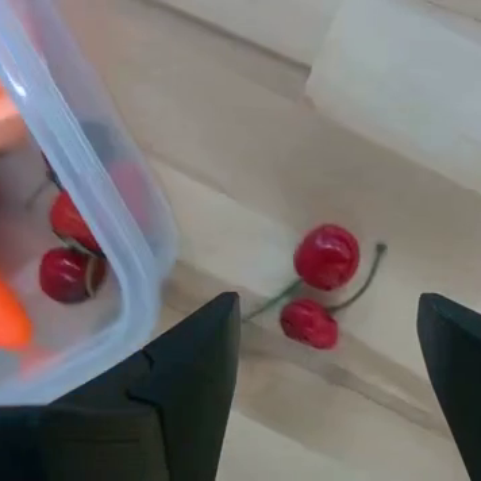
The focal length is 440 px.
If this photo were rotated 180 degrees, which side of the round fruit located at [326, 251] would the tupperware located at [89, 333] be on: right or left?
right
In the camera view, does sliding the tupperware away from the round fruit located at [326, 251] mean moving it left or right?
left
With y measured upward from the image's bottom edge, is the y of the tupperware less than the y of the round fruit located at [326, 251]?
yes
